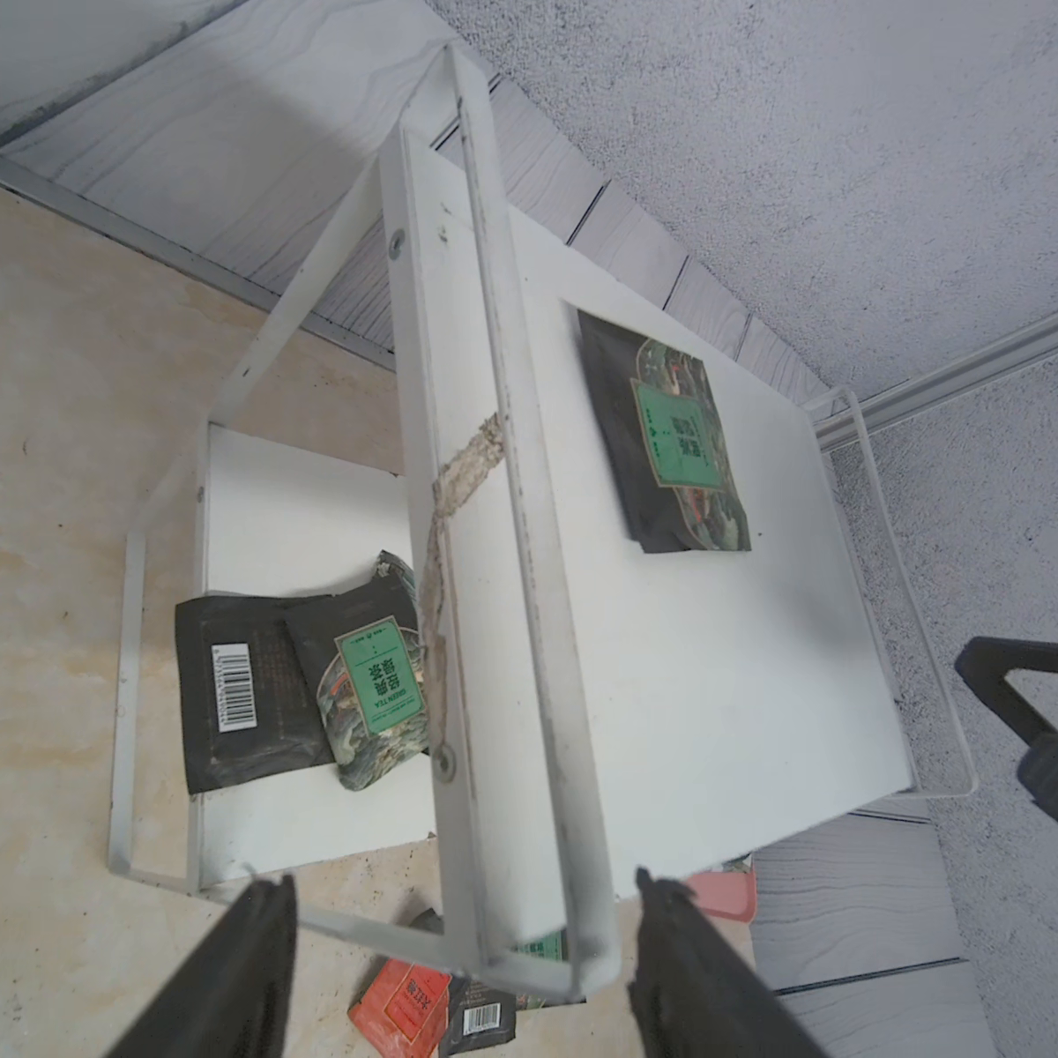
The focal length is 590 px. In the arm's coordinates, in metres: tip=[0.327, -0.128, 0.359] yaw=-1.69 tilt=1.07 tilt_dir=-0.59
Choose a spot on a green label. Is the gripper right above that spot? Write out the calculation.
Green label: pixel (375, 651)
Where the gripper would land: (64, 863)
Error right in the picture ≈ 0.090 m
Error up in the picture ≈ 0.092 m
Picture right, in the arm's axes = (cos(yaw), sin(yaw)) = (cos(-1.69), sin(-1.69)) = (-0.119, -0.993)
Picture up, in the arm's axes = (-sin(yaw), cos(yaw)) = (0.993, -0.119)
Move = error right * picture right + error up * picture up = 0.090 * (-0.119, -0.993) + 0.092 * (0.993, -0.119) = (0.081, -0.100) m
New position = tip + move = (0.327, -0.128) + (0.081, -0.100) = (0.408, -0.228) m
Distance to move = sqrt(0.081^2 + (-0.100)^2) = 0.129 m
Lined up (within 0.02 m)? 0.129 >= 0.02, so no
